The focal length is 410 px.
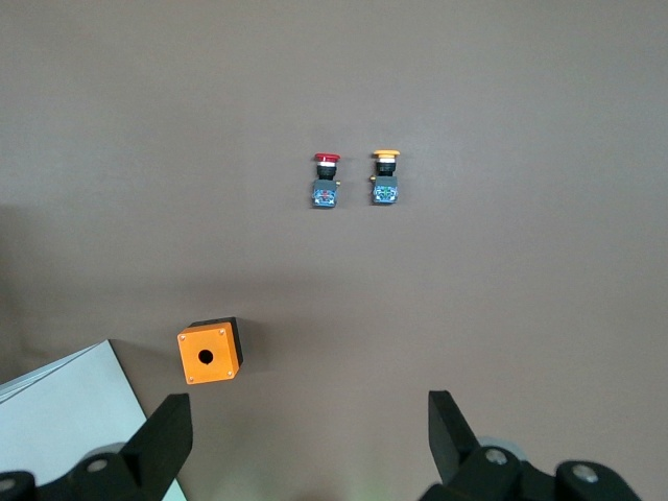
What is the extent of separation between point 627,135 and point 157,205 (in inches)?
28.73

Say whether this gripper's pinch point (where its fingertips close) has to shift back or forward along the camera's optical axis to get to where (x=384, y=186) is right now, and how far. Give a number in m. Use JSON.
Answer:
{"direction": "forward", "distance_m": 0.427}

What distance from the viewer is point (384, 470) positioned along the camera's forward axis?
678 mm

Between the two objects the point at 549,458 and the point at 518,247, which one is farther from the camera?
the point at 549,458

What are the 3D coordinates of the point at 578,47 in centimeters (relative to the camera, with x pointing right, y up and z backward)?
(35.9, 30.4, -59.3)

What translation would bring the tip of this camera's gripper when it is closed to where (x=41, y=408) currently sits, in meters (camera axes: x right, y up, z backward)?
(-0.337, -0.125, -0.307)

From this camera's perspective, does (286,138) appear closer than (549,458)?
Yes

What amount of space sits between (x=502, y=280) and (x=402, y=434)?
30.3 cm

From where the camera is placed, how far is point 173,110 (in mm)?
607

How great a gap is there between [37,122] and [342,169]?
0.471 metres

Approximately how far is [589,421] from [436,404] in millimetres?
687

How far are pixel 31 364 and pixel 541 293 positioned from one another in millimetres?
831

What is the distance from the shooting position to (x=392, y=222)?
0.626 m

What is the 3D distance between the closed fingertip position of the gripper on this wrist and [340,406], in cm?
53.6

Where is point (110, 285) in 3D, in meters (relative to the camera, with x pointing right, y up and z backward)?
(-0.360, -0.053, -0.639)

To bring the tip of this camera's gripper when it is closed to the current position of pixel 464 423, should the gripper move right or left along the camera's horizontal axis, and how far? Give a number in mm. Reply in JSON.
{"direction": "right", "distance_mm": 50}

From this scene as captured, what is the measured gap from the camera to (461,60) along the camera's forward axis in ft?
1.955

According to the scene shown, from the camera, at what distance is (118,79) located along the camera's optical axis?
23.68 inches

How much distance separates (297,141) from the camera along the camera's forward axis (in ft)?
2.006

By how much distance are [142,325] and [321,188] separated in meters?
0.363

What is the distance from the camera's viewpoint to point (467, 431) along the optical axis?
0.118 meters

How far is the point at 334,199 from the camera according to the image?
595mm

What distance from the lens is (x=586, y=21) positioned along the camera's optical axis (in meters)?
0.589

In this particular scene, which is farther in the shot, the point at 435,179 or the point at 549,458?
the point at 549,458

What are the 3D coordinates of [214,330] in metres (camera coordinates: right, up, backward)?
(-0.176, -0.113, -0.582)
